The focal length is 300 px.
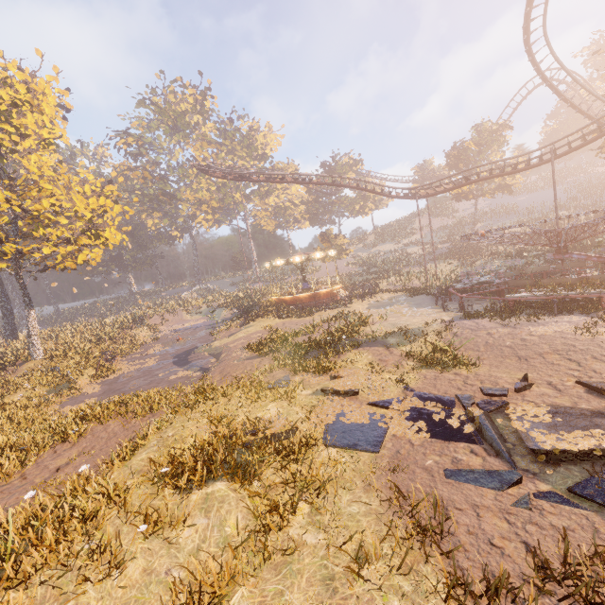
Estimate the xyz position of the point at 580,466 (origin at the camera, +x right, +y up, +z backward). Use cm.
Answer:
(482, -284, -523)

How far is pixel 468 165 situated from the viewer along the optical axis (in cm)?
4497

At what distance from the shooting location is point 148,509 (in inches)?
219

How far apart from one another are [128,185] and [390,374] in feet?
274

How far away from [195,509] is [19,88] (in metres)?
25.8

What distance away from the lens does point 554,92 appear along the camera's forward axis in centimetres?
2670

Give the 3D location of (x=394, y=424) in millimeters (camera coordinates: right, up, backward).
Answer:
(2265, -3008, -7434)

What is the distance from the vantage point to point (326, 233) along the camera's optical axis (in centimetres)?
4744

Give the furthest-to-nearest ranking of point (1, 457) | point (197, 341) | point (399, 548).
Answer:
1. point (197, 341)
2. point (1, 457)
3. point (399, 548)

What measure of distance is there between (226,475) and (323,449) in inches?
87.1

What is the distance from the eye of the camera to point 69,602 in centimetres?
419

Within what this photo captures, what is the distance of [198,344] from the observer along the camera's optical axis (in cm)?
2364

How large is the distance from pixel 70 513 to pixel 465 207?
79577 millimetres

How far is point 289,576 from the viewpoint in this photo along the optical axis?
169 inches

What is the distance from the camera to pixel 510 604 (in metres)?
3.49

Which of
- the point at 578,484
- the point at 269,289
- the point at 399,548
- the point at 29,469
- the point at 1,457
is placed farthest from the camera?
the point at 269,289

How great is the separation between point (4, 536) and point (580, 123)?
287ft

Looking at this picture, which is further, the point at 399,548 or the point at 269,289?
the point at 269,289

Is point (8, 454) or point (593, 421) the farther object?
point (8, 454)

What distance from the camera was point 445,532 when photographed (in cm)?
427

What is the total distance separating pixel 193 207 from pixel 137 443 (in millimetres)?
58981

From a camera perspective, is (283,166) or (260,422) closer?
(260,422)

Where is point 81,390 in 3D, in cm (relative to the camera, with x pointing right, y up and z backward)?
(-1161, -465, -1591)
